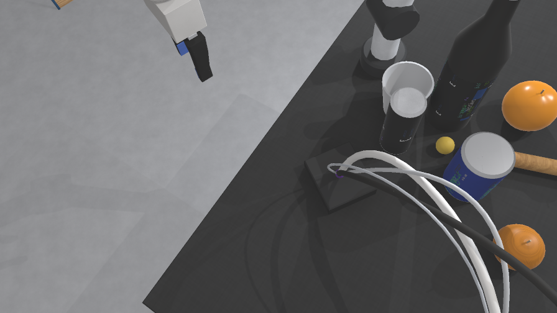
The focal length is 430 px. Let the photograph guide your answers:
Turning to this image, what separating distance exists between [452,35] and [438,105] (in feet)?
0.70

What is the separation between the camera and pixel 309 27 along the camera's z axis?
187.4 centimetres

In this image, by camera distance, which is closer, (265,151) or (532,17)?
(265,151)

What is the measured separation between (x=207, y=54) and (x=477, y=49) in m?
0.36

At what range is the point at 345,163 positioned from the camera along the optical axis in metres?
0.67

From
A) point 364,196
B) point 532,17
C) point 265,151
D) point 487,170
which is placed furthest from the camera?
point 532,17

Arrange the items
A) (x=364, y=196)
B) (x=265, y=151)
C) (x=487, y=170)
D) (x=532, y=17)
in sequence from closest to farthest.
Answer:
(x=487, y=170) → (x=364, y=196) → (x=265, y=151) → (x=532, y=17)

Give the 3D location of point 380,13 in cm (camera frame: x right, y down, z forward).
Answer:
(16.2, -22.8, 68.0)

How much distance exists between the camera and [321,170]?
707mm

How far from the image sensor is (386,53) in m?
0.76

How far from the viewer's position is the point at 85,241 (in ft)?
5.08

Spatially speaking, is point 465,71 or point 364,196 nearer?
point 465,71

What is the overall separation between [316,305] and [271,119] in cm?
111.6

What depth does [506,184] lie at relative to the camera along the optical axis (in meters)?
0.70

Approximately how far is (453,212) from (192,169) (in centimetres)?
125.3

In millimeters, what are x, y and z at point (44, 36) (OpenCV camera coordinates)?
(-1095, -563, 1992)

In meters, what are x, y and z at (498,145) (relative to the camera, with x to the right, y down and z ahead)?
(0.315, -0.016, 0.608)

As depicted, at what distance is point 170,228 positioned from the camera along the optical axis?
60.59 inches

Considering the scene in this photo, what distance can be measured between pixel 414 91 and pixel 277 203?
28.2 cm

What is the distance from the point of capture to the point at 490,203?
685mm

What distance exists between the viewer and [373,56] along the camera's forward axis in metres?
0.78

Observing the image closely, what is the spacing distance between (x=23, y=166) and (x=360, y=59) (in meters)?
1.50
